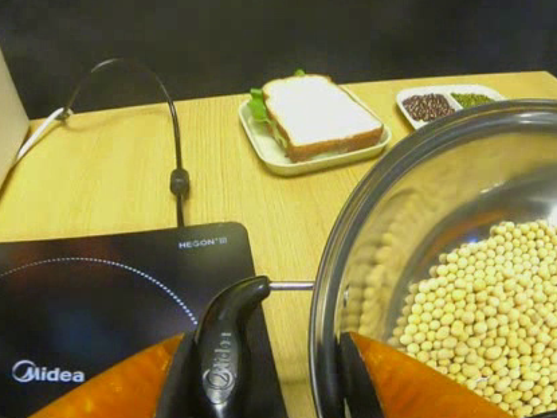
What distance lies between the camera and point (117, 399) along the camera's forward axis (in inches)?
3.71

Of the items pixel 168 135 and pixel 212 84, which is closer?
pixel 168 135

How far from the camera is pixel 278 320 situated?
0.262 meters

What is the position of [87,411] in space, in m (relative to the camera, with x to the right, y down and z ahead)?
(-0.045, 0.058, 0.086)

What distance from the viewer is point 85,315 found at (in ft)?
0.738

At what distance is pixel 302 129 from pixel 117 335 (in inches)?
10.53

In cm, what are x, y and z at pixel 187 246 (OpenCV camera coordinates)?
(-5.7, 2.8, 26.6)

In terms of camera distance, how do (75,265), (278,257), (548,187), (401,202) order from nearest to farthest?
(401,202)
(548,187)
(75,265)
(278,257)

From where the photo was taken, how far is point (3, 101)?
0.402 m

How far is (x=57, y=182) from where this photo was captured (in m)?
0.402

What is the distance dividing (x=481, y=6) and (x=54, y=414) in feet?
2.413

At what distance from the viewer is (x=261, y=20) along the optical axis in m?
0.546

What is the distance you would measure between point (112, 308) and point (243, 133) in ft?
0.928

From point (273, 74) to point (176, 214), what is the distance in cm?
35.6

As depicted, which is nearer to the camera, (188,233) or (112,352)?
(112,352)

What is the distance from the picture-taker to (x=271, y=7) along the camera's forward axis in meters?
0.533

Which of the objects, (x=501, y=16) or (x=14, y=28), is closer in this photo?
(x=14, y=28)

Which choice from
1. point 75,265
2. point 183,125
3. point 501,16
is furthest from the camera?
point 501,16

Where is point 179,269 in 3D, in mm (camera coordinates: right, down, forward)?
(-59, 42, 252)

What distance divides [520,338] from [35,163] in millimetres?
484

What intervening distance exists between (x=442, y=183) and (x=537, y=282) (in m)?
0.085

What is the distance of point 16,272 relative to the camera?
0.247 metres

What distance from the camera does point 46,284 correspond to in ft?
0.792
